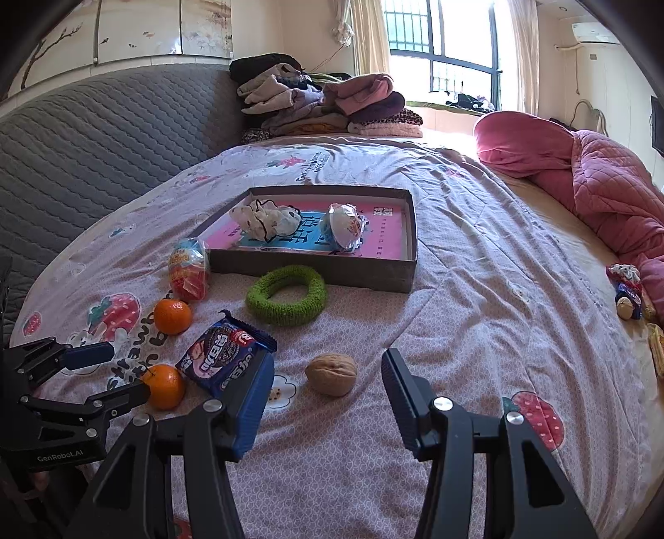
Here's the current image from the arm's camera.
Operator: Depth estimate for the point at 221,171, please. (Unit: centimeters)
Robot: 67.2
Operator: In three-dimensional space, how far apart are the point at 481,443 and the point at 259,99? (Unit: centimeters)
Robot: 154.6
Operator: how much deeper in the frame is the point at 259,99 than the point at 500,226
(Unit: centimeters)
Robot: 72.4
